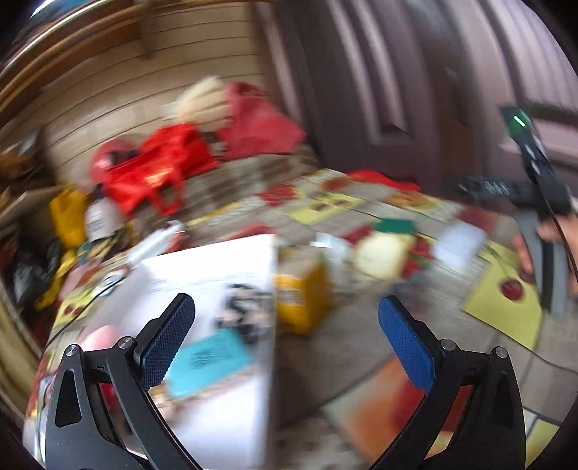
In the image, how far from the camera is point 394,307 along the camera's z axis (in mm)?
91

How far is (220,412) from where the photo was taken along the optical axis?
12.9 cm

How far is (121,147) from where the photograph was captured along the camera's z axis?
0.642m

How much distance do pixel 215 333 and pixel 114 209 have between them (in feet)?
2.596

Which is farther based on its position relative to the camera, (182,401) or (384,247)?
(384,247)

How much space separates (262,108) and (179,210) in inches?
18.91

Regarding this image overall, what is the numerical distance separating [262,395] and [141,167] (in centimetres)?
76.0

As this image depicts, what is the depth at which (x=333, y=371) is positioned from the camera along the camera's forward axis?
0.154 meters

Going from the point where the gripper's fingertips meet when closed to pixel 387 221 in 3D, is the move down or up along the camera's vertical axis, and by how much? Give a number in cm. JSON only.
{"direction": "up", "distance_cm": 5.9}

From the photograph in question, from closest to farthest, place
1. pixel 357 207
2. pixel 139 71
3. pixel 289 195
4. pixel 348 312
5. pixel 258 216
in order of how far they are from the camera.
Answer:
pixel 348 312, pixel 357 207, pixel 258 216, pixel 289 195, pixel 139 71

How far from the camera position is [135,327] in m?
0.236

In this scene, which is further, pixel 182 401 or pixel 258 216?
pixel 258 216

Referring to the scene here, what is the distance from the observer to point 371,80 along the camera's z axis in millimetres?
658

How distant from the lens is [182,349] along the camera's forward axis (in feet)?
0.533

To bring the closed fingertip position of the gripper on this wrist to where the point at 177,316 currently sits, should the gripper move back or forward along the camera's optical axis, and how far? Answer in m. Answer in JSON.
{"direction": "back", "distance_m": 0.041}

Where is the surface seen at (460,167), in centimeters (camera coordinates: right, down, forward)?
(44.8, -17.9, 42.1)

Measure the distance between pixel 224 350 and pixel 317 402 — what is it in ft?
0.278

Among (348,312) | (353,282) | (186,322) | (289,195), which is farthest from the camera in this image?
(289,195)

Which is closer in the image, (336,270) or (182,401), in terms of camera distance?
(182,401)

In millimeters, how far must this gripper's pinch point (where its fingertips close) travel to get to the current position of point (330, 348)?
87

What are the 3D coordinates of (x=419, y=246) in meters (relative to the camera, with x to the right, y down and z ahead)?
(0.189, 0.014, 0.274)

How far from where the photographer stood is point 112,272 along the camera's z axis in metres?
0.399

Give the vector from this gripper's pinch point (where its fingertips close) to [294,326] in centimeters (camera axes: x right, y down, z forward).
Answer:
(0.8, 4.6, 6.0)

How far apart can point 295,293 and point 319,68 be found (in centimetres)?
95.9

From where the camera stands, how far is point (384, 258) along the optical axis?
24.0cm

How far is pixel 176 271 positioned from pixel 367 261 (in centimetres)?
30.6

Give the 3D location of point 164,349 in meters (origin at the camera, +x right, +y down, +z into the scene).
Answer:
(-0.050, 0.046, 0.073)
